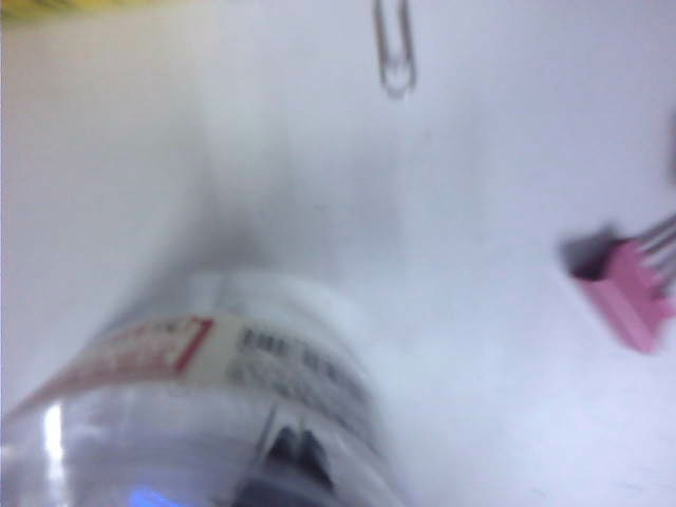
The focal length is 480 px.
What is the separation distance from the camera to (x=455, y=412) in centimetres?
13.3

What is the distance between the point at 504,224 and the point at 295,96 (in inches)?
2.38

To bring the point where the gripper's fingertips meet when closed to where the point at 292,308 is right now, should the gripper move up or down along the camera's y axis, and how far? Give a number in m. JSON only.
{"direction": "up", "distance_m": 0.022}

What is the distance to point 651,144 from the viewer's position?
0.119 meters

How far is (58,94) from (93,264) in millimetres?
40

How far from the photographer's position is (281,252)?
0.121 m

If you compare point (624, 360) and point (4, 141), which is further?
point (624, 360)

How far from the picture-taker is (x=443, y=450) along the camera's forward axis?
0.447 ft

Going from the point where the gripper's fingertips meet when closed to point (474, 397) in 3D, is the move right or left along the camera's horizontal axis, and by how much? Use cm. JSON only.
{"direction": "right", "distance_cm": 4.5}

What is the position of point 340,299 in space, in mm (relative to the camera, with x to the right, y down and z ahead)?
(-1, 12, 125)

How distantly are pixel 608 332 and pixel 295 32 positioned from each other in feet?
0.364

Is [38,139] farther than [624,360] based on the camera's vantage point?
No

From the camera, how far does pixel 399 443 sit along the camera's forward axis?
0.135m

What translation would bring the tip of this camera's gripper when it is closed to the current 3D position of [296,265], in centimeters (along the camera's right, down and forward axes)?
(-0.3, -3.4, 2.6)

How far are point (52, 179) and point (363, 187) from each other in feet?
0.242

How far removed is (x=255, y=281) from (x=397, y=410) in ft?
0.175

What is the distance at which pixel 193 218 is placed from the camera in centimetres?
11.8

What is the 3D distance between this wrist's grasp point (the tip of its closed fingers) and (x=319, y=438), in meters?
0.004

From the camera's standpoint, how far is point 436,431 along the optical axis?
13.5 centimetres

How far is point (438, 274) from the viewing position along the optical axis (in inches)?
4.88

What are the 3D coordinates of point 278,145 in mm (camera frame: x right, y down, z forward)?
(-16, -25, 114)

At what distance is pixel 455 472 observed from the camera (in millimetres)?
138

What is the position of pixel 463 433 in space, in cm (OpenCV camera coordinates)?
(3.3, 5.1, 13.5)
